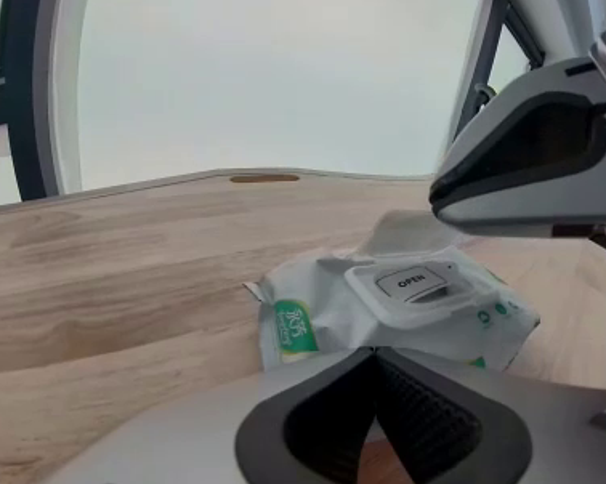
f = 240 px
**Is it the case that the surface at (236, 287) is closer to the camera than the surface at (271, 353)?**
No.

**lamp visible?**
No.

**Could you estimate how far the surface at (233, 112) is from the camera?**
0.666 m.

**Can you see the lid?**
Yes.

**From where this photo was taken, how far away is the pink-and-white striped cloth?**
Not in the image.

